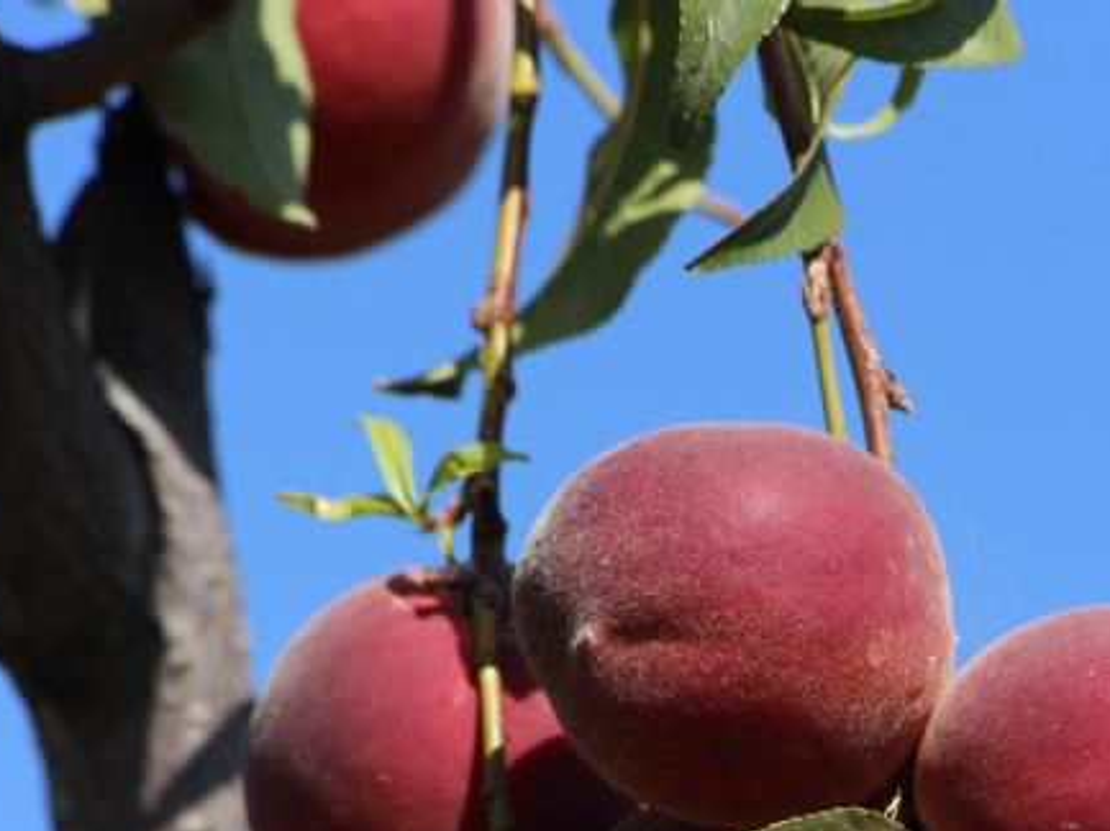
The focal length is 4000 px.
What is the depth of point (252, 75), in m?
0.84
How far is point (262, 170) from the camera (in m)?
0.83
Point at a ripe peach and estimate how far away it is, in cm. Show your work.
Location: (739, 621)
Endpoints: (524, 560), (949, 673)
Span in pixels = sqrt((949 - 524)^2 + (673 - 560)^2) = 440 px
Actual span ≈ 7.0 cm
Depth = focal length * actual span / span in pixels = 4000 * 7.0 / 440 = 63.6 cm
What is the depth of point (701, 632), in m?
0.63
